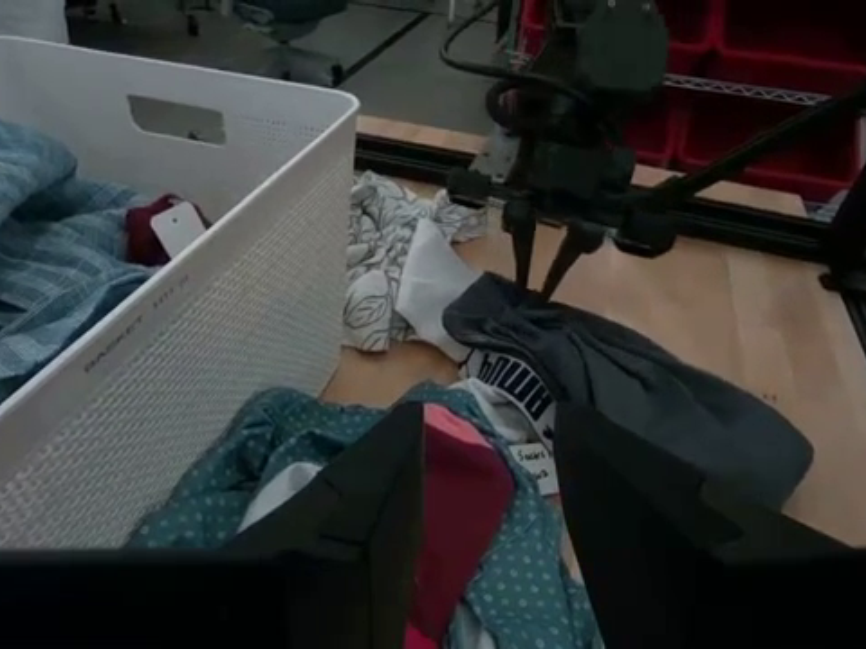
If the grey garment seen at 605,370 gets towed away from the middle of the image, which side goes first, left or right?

right

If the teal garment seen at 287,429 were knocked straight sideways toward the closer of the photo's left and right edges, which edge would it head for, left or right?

left

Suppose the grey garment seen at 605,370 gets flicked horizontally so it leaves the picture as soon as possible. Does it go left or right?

right

